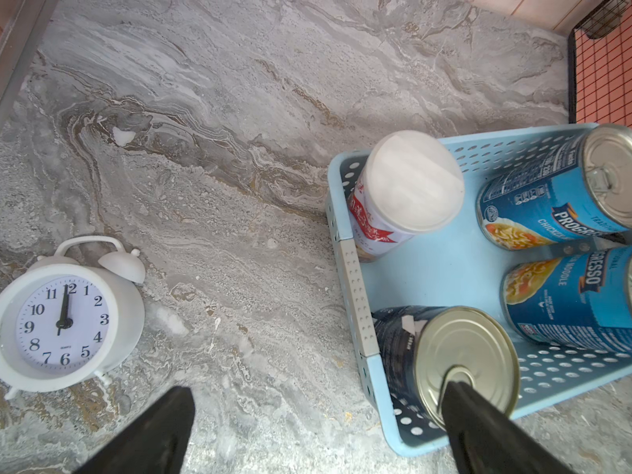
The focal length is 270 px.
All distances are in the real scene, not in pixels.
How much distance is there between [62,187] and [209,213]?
0.13 metres

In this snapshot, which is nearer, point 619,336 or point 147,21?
point 619,336

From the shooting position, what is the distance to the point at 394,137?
17.1cm

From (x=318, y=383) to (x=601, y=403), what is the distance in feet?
1.06

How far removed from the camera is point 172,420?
0.259 feet

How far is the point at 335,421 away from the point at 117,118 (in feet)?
1.14

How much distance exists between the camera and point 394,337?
188 mm

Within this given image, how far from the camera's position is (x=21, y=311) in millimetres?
200

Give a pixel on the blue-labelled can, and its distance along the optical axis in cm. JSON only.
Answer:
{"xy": [552, 206], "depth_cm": 22.9}

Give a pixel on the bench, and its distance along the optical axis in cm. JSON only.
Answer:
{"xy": [232, 165], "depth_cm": 27.8}

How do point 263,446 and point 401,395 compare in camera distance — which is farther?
point 263,446

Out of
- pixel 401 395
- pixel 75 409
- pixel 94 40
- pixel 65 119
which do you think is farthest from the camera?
pixel 94 40

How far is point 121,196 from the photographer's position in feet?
0.84

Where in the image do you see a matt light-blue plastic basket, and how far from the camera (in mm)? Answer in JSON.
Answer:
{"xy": [429, 279], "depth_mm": 284}

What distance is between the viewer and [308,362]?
25.0 centimetres

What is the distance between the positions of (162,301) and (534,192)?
0.35 m

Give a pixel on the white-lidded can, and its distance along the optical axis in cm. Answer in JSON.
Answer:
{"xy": [405, 192], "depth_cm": 16.4}

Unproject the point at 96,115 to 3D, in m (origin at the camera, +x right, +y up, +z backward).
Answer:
(-0.216, 0.113, -0.267)

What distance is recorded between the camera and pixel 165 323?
238 millimetres

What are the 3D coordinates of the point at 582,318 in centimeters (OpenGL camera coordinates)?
(22.0, -6.3, -21.5)

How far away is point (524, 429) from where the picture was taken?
0.884 feet
